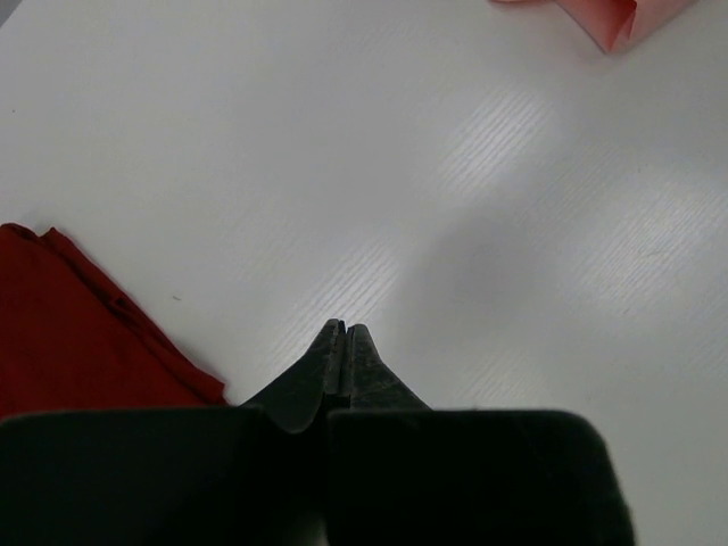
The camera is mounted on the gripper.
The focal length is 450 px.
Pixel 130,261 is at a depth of 328 mm.
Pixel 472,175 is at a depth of 304 mm.
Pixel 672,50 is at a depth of 290 mm.
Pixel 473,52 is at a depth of 302 mm.
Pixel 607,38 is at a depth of 283 mm.
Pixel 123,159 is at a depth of 328 mm.
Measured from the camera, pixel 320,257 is 315 mm away.
